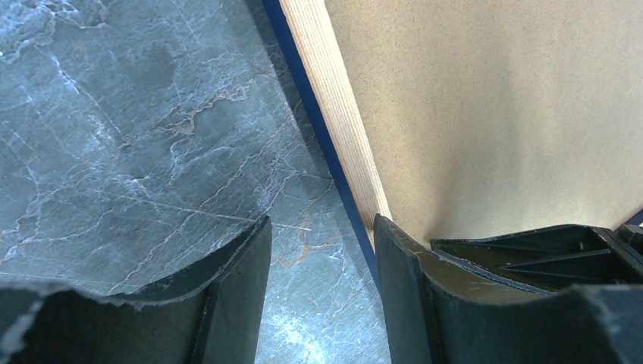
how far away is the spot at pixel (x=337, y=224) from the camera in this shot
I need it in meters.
0.170 m

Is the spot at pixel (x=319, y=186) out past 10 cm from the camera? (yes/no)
yes

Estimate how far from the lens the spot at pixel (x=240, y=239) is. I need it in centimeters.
11.3 cm

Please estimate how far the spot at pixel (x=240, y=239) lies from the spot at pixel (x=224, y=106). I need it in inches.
2.0 in

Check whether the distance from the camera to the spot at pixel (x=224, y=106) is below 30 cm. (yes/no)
yes

